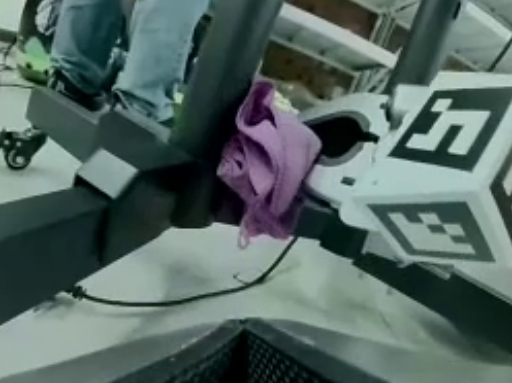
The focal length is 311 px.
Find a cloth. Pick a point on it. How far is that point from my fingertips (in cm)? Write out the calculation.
Where the fingertips would meet: at (255, 313), depth ≈ 11.0 cm
Cloth: at (273, 157), depth ≈ 20.4 cm
Ahead = object depth - fingertip depth = 20.4 - 11.0 = 9.4 cm
Right of the fingertips ≈ 1.8 cm
Down from the fingertips ≈ -6.1 cm
Straight-line distance = √(ahead² + right² + down²) = √(9.4² + 1.8² + (-6.1)²) = 11.3 cm
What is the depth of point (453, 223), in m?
0.118
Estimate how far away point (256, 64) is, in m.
0.244
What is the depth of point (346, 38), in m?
1.216
